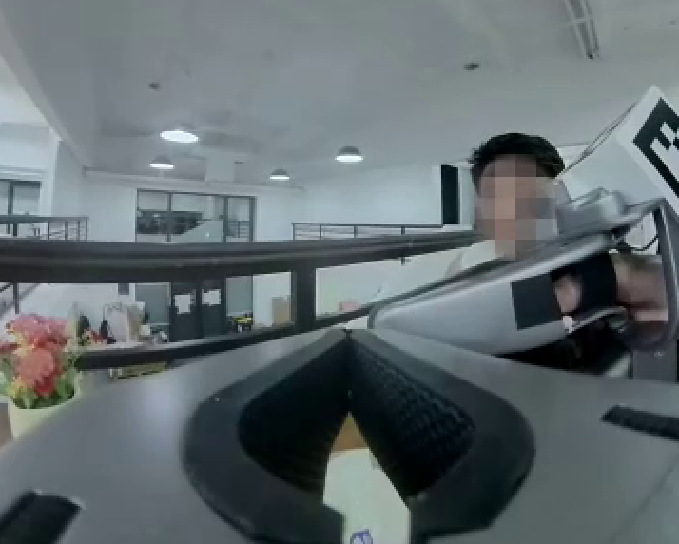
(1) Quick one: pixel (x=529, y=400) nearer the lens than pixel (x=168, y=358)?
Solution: yes
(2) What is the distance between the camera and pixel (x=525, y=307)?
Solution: 10.2 cm
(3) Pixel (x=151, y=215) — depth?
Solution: 507.4 cm
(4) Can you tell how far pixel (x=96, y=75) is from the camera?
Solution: 250.8 cm
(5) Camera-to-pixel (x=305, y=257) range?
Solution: 76.0 cm
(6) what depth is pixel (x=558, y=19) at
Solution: 202.4 cm
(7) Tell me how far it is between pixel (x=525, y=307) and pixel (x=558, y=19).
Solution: 431.0 cm
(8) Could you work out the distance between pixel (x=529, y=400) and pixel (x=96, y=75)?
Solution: 476.1 cm
